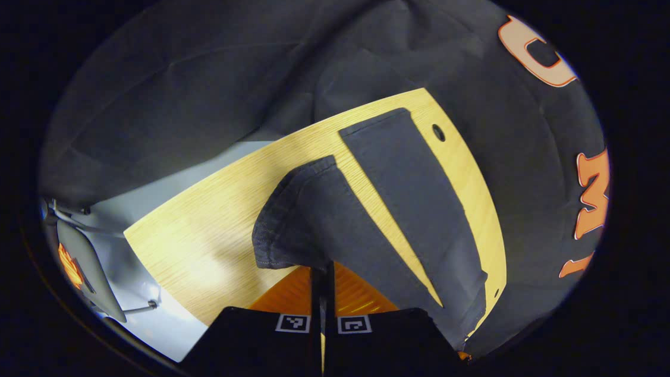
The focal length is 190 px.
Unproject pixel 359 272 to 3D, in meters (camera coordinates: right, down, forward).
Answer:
(0.035, 0.127, 0.232)

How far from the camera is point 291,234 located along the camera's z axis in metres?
0.204

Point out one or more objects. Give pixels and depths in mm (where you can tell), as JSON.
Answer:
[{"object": "light wooden table", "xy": [211, 234], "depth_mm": 169}, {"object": "stand", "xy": [85, 264]}]

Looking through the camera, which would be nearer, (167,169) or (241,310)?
(241,310)

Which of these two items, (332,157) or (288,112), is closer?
(332,157)

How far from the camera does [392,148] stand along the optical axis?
32.6 cm

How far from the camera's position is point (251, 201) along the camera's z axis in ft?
0.652

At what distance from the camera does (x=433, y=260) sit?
0.307m

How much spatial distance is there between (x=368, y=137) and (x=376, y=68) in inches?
19.82

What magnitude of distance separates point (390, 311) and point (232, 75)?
0.613m

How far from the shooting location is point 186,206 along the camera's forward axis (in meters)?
0.165

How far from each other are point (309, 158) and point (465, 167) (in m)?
0.479

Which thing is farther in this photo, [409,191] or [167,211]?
[409,191]

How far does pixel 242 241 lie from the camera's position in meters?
0.183

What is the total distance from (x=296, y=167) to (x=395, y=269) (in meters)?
0.226

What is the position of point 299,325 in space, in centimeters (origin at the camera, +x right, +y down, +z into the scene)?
(-1.3, 6.3, 5.7)

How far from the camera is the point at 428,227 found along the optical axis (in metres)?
0.321

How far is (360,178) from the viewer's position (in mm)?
279
